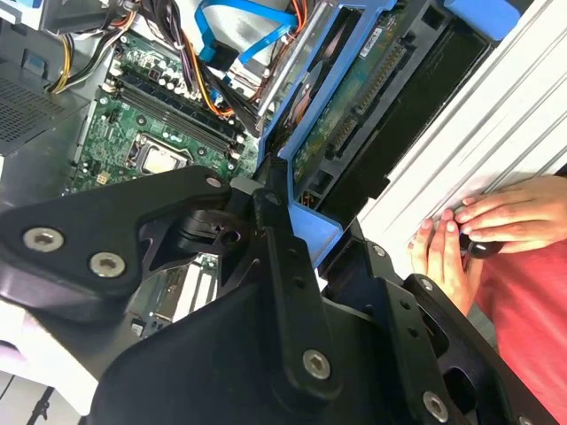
**Which sits in front relative to the camera, the spot at pixel <276, 235> or the spot at pixel <187, 326>?**
spot at pixel <187, 326>

**Judging from the image, how far is the spot at pixel <104, 123> from the spot at pixel <373, 88>, in m? No need to be exact.**
0.38

**Is it more than 0.098 m from the camera to the spot at pixel <84, 257>? Yes or no?**
No

